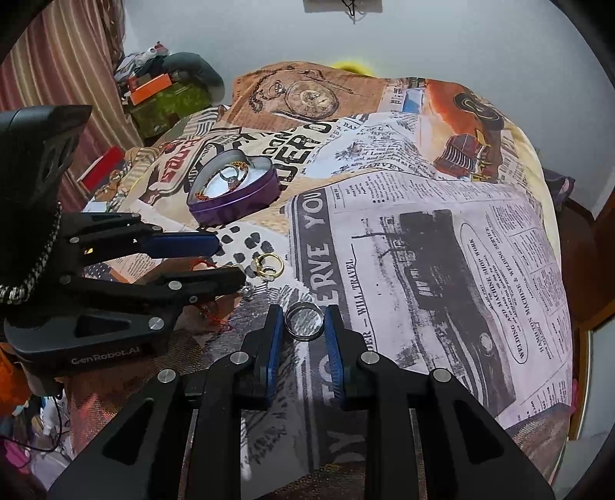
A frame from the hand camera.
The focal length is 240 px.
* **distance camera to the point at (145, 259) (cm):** 22
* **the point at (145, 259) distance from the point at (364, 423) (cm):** 25
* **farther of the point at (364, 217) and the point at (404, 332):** point at (364, 217)
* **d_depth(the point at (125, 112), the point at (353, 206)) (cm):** 96
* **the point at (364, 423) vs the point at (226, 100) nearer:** point at (364, 423)
